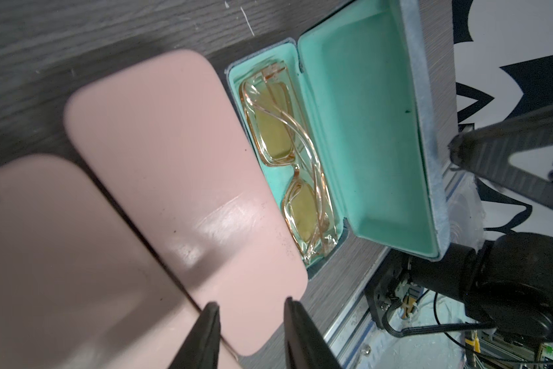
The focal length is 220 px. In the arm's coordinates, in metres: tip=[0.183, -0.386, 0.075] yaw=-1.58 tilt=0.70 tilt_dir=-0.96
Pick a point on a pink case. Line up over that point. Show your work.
Pink case: at (152, 124)
Spot straight below the gripper: (221, 289)
Offset right in the image ≈ -0.031 m
Offset up in the image ≈ 0.077 m
Image right, in the arm's axes = (cos(yaw), sin(yaw)) = (cos(-1.58), sin(-1.58)) = (-0.009, -1.000)
Image up, in the arm's axes = (-sin(yaw), cos(yaw)) = (1.000, -0.009)
Move = offset right · image right + offset up · image up = -0.031 · (-0.009, -1.000) + 0.077 · (1.000, -0.009) = (0.077, 0.030) m
New position = tip + move = (0.183, -0.386) + (0.077, 0.030) = (0.260, -0.356) m
Distance to move = √(0.077² + 0.030²) = 0.083 m
Already lined up (within 0.02 m)? 0.083 ≥ 0.02, so no
